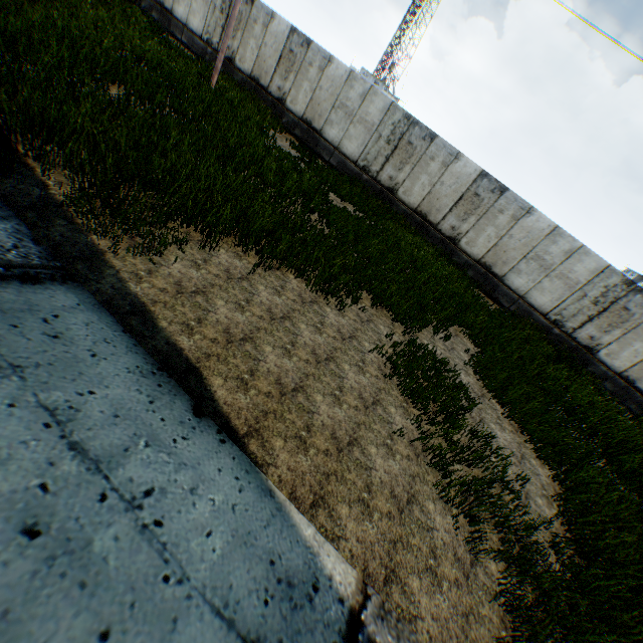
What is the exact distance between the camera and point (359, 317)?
6730mm

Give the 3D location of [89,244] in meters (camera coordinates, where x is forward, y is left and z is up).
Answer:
(4.18, 3.01, 1.00)

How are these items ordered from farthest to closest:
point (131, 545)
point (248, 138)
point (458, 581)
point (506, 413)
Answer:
point (248, 138) → point (506, 413) → point (458, 581) → point (131, 545)

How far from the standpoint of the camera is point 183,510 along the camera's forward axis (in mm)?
2449

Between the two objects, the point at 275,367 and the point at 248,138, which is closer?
the point at 275,367

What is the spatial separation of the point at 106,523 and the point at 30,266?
2.84 meters

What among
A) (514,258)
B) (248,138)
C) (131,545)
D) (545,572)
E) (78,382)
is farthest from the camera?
(514,258)

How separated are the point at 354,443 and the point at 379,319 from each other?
3475 mm

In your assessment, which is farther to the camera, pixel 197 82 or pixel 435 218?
pixel 435 218

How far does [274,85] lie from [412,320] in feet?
49.3

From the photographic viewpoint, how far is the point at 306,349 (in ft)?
16.6

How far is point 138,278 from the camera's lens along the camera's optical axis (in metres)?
4.21

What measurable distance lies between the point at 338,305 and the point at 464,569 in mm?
4498

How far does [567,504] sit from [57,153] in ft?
33.4

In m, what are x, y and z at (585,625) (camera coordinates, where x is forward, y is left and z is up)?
(3.93, -3.22, -3.71)

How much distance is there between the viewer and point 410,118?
45.6ft

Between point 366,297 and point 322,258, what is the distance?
1532 millimetres

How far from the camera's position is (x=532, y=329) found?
13.6 meters

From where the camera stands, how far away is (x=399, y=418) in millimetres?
5102

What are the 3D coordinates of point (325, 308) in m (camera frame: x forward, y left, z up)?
(6.24, -0.07, 0.24)

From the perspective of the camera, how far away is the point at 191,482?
2674mm

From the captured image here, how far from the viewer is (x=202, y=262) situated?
17.0 ft

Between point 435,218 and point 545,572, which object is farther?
point 435,218
